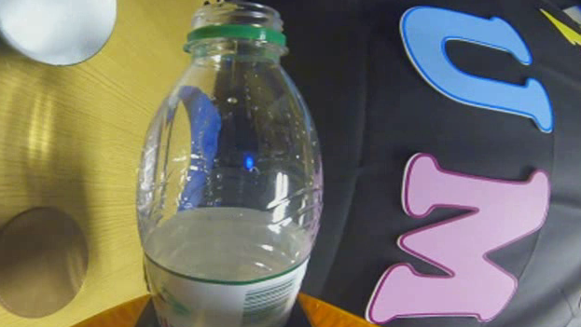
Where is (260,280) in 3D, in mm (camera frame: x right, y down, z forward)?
(-8, 42, 91)

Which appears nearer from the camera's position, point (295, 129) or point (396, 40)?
point (295, 129)

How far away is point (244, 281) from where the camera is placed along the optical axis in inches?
3.48

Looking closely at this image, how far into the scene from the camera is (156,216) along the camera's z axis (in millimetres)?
88

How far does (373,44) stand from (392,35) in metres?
0.055

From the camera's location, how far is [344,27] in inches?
26.74

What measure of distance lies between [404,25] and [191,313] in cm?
76.6

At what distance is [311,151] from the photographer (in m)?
0.099

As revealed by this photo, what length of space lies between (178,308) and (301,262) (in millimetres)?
48

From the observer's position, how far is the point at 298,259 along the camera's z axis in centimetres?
9.9

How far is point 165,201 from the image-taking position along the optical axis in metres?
0.086

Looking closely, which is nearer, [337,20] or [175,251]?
[175,251]

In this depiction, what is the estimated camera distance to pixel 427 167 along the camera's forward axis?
60.5 cm

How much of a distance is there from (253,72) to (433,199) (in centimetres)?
59.4

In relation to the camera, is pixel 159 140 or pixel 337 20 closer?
pixel 159 140

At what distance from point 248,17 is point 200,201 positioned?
7.1 centimetres

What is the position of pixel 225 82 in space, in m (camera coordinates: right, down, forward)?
(-0.018, -0.028, 0.089)

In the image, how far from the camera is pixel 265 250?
90 millimetres

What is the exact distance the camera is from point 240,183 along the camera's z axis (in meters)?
0.086

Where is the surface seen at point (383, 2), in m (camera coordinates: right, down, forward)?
(0.251, -0.443, 0.625)

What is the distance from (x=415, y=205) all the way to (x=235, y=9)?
0.596 meters
